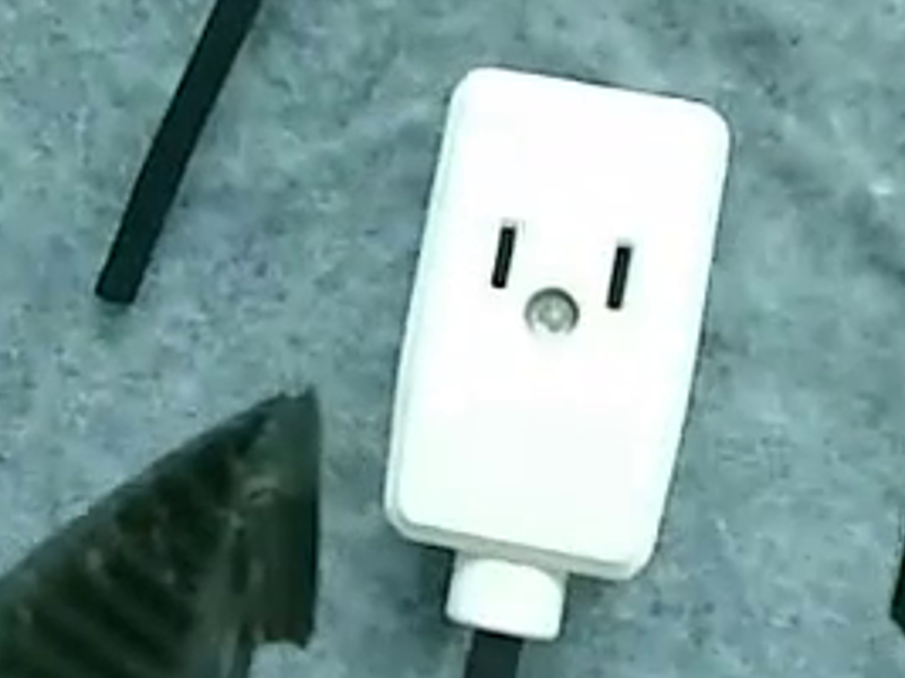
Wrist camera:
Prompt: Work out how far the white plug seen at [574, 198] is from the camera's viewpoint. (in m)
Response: 0.160

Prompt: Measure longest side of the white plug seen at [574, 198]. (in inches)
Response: 2.3

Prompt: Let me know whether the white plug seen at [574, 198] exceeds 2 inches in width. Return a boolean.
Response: False

